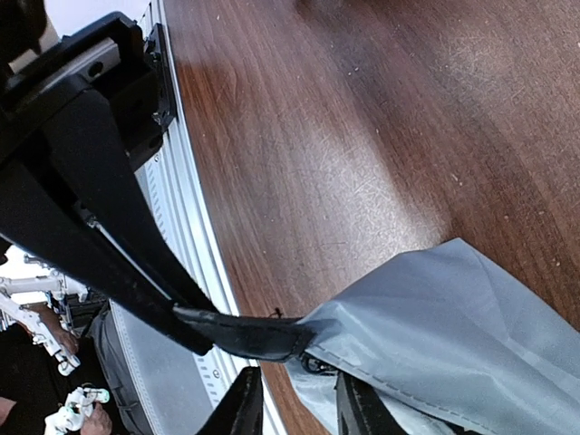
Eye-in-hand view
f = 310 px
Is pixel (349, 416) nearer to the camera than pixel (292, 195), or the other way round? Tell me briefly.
Pixel (349, 416) is the nearer one.
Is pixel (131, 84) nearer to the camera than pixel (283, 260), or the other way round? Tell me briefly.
Pixel (131, 84) is the nearer one.
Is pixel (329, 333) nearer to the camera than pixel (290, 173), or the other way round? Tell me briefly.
Pixel (329, 333) is the nearer one.
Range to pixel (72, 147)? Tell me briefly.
The camera is 0.064 metres from pixel (72, 147).
